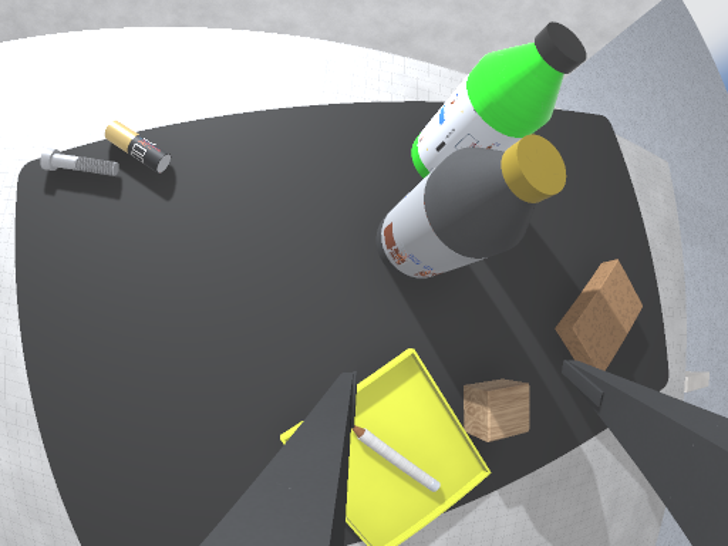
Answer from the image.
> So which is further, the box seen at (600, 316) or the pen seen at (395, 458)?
the box
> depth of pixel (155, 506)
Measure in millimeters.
around 229 millimeters
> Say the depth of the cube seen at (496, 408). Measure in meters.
around 0.267 meters
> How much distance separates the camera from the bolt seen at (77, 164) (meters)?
around 0.239 meters
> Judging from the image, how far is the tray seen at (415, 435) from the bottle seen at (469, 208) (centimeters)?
around 19.6 centimeters
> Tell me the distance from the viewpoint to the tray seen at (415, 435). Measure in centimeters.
around 28.7 centimeters
